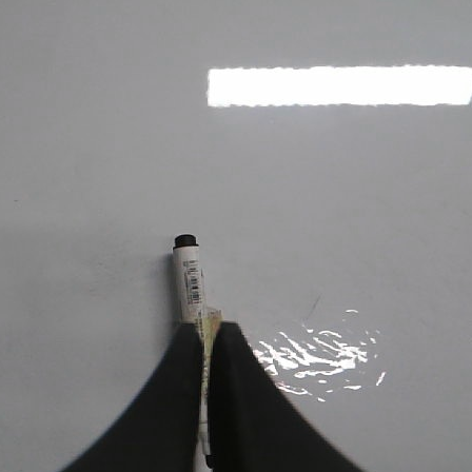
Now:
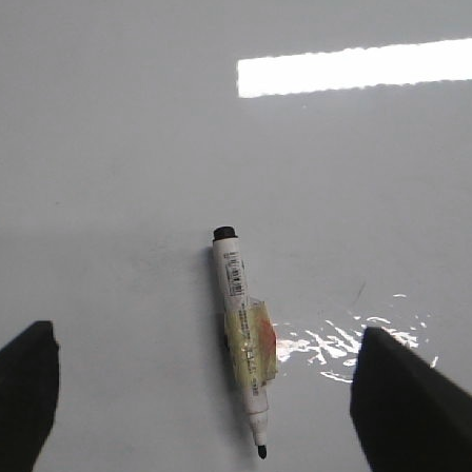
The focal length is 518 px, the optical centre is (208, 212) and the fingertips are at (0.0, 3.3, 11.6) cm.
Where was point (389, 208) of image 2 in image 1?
[346, 225]
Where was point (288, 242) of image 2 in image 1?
[247, 254]
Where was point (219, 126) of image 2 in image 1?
[187, 134]
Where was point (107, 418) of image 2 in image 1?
[55, 423]
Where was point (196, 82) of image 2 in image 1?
[167, 88]
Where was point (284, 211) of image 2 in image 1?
[246, 222]
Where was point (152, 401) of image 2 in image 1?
[102, 408]
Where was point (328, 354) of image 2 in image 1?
[279, 365]
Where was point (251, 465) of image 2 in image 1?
out of view
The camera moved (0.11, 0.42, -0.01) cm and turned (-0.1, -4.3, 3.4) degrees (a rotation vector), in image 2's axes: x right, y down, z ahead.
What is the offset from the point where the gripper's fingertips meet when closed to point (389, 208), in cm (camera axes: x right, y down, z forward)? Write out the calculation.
Match in image 1: (346, 225)
Lens distortion: small
Corrected for the turn = (346, 225) rotated by (0.1, 4.3, -3.4) degrees = (389, 215)
Disparity in y = 215 - 208 = 7 px, too small to triangulate
Depth ≈ 33.9 cm
Right of the camera = (x - centre x) · depth / focal length = (389 - 208) · 33.9 / 518 = 11.8 cm
Down from the camera = (y - centre y) · depth / focal length = (208 - 212) · 33.9 / 518 = -0.3 cm
From the fingertips = (right, down, depth) - fingertips = (11.8, -0.3, 33.9) - (0.0, 3.3, 11.6) = (11.8, -3.6, 22.3) cm
Between the fingers? no
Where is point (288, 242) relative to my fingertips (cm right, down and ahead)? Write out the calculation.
Match in image 1: (247, 254)
Lens distortion: small
Corrected for the turn = (247, 254) rotated by (0.1, 4.3, -3.4) degrees = (289, 250)
Disparity in y = 250 - 242 = 8 px, too small to triangulate
Depth ≈ 33.5 cm
Right of the camera = (x - centre x) · depth / focal length = (288 - 208) · 33.5 / 518 = 5.2 cm
Down from the camera = (y - centre y) · depth / focal length = (242 - 212) · 33.5 / 518 = 1.9 cm
From the fingertips = (right, down, depth) - fingertips = (5.2, 1.9, 33.5) - (0.0, 3.3, 11.6) = (5.2, -1.4, 21.9) cm
Between the fingers? no
